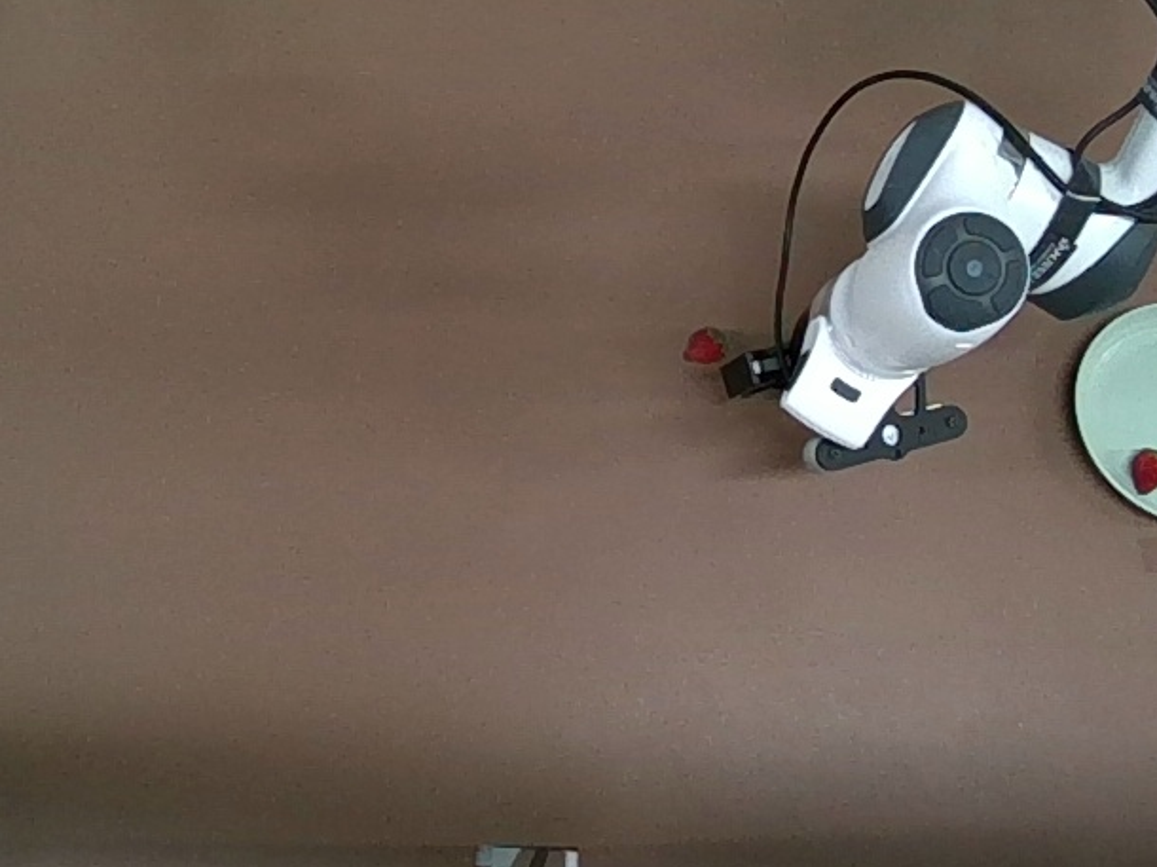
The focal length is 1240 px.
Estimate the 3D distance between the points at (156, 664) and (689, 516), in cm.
45.7
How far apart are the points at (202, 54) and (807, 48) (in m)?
0.584
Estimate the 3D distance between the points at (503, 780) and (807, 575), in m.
0.298
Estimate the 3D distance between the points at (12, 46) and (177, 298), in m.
0.319
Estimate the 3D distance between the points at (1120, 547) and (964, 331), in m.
0.440
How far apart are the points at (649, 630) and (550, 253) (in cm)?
34.5
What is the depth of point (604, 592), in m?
1.033
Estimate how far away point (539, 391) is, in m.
1.088
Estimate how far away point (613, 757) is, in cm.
99.4
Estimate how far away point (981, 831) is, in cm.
97.1
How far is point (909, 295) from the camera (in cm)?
72.7
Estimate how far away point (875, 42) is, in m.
1.196
